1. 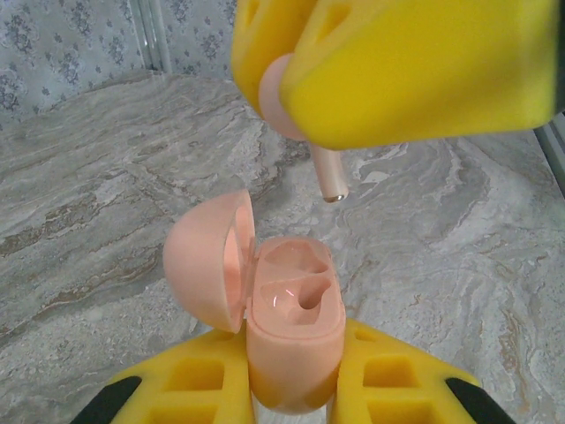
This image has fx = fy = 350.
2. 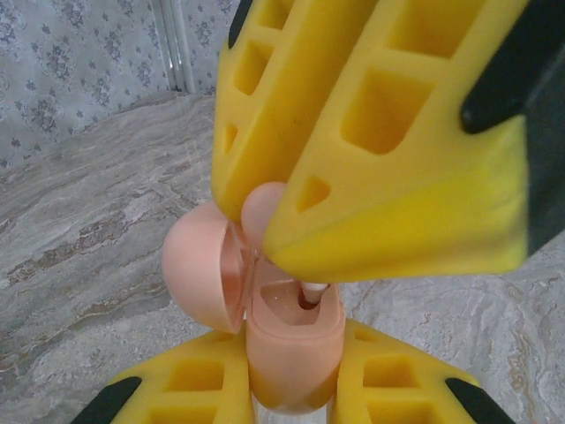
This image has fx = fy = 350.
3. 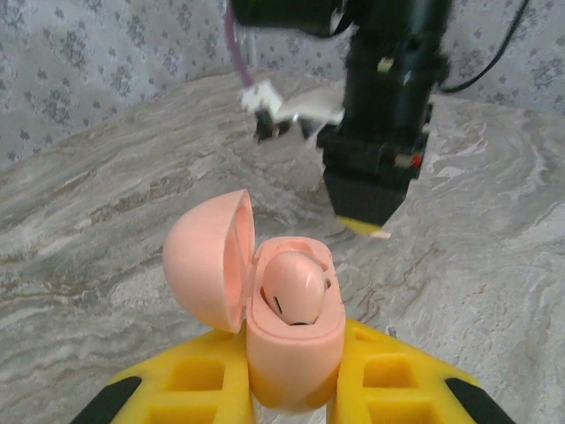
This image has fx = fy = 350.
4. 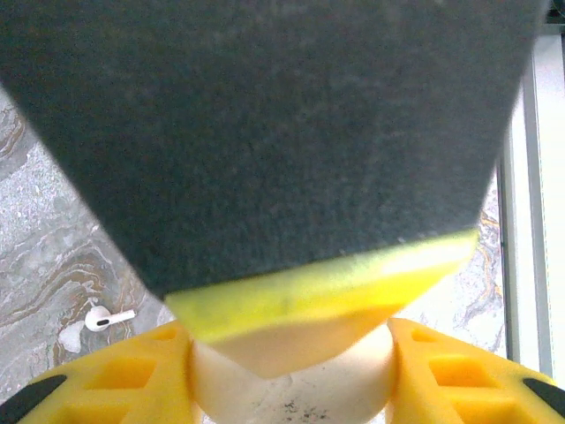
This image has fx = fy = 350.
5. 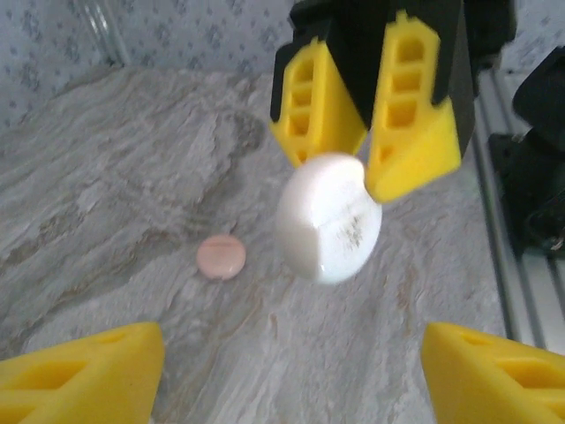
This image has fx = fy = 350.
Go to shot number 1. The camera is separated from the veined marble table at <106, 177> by thirty-nine centimetres.
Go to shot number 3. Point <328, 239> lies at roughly thirty-two centimetres from the camera.
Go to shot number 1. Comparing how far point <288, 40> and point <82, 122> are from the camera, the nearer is point <288, 40>.
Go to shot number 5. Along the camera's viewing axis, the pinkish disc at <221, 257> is thirty-four centimetres out.
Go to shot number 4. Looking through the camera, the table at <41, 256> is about twenty-five centimetres away.
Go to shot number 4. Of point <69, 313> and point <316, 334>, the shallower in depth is point <316, 334>.
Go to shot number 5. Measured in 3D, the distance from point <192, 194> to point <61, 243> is fifteen centimetres.
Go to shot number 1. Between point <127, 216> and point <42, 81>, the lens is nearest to point <127, 216>.
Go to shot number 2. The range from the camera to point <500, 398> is twenty-three centimetres.
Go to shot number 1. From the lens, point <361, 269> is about twenty-nine centimetres away.
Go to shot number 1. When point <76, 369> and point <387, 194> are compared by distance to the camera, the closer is point <76, 369>.
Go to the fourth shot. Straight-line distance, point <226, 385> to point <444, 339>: five centimetres.
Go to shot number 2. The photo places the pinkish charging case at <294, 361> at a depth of six centimetres.
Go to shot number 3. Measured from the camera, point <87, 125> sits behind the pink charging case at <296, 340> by forty-nine centimetres.
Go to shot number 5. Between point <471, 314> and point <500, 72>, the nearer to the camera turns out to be point <471, 314>.
